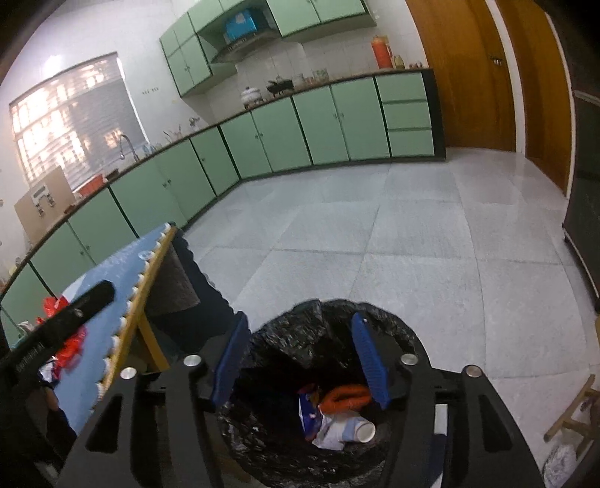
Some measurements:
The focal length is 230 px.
- camera depth of point (x=224, y=136): 86.7 inches
- shallower of point (x=250, y=163) and point (x=263, y=341): point (x=263, y=341)
- point (x=302, y=409) range from camera: 16.5 inches
- camera range to point (x=169, y=274): 21.1 inches
- lens-to-point (x=276, y=344) distance: 15.4 inches
- true distance point (x=358, y=261) to point (x=169, y=274): 28.5 inches
